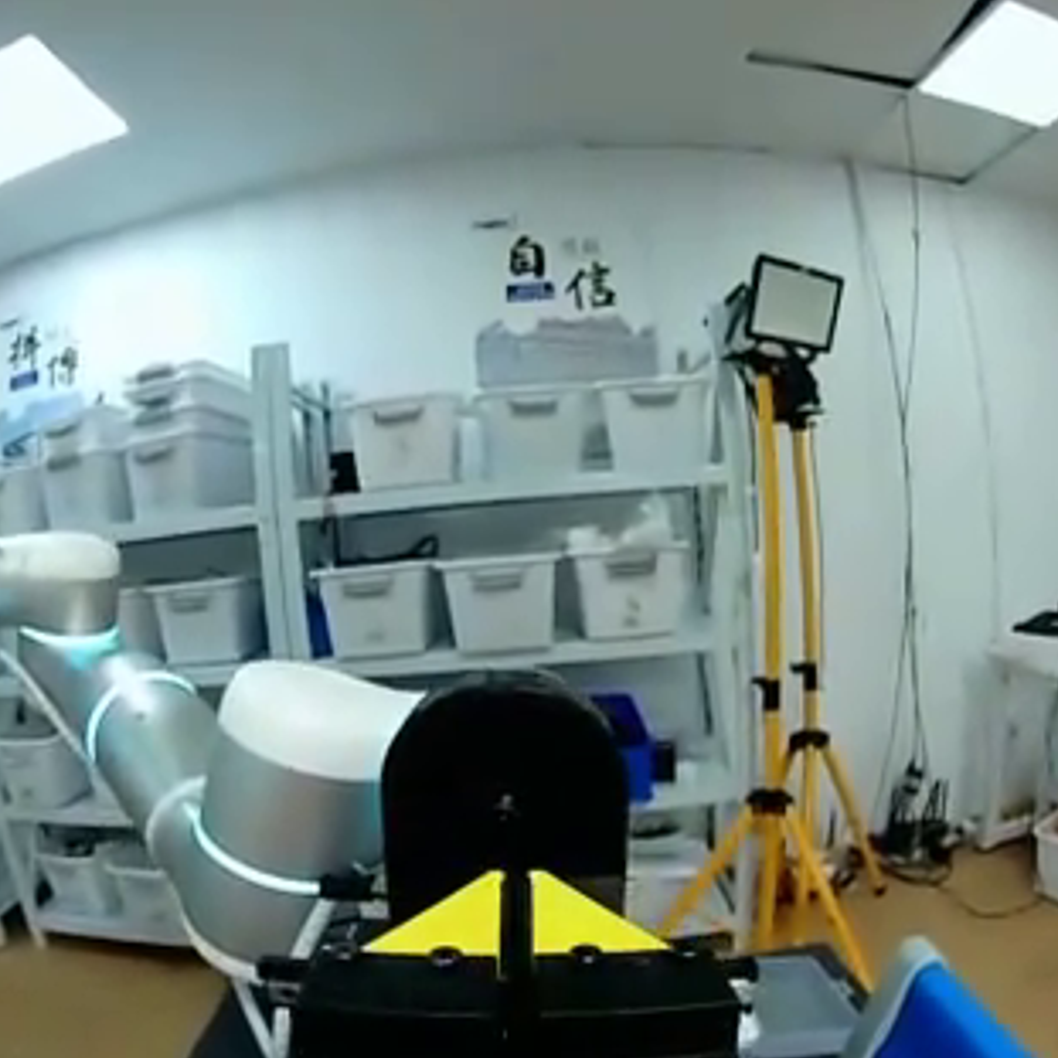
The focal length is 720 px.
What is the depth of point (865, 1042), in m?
0.28
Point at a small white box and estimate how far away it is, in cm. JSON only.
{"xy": [494, 593], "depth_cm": 170.1}
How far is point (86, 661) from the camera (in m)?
0.51
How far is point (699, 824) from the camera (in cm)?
228.9
